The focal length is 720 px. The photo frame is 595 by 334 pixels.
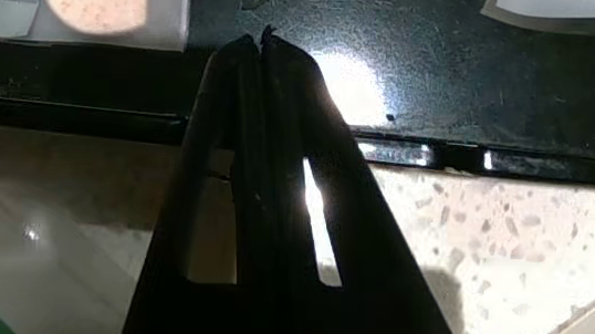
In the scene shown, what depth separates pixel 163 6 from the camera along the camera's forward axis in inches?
6.04

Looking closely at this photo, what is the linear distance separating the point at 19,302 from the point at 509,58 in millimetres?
113

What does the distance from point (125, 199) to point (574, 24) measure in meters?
0.10

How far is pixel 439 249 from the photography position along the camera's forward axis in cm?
16.0

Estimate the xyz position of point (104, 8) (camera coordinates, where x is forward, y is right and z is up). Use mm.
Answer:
(151, -43, 35)

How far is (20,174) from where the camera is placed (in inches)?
5.98

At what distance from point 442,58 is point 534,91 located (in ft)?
0.07

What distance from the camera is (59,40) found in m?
0.15

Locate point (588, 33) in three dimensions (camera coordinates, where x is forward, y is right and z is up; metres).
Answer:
(0.161, 0.062, 0.029)

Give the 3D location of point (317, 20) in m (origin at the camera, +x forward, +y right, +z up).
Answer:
(0.158, 0.004, 0.033)

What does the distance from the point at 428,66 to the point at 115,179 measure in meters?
0.07

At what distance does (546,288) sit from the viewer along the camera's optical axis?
0.16 metres

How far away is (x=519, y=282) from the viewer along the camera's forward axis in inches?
6.33

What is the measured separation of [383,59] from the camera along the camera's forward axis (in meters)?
0.16

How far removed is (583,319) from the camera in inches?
6.18

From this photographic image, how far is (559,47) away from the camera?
161 millimetres
